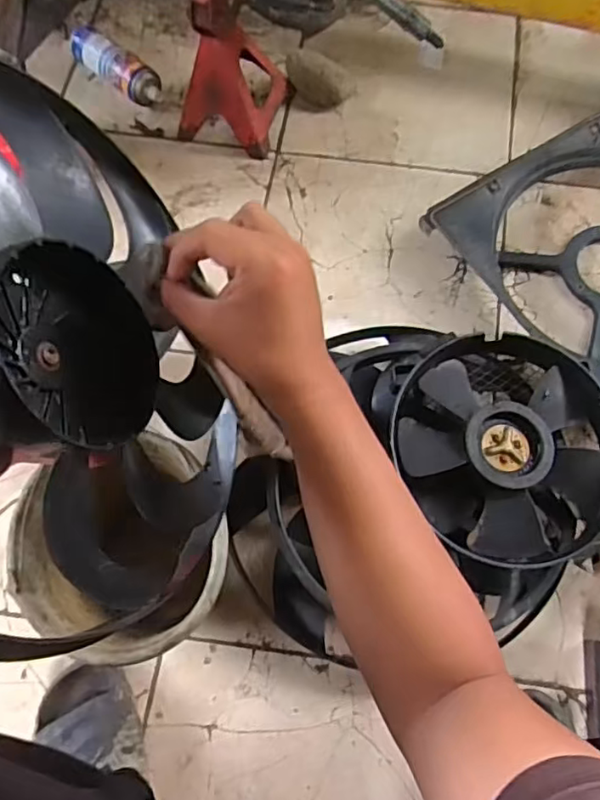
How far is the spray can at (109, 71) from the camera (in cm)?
104.4
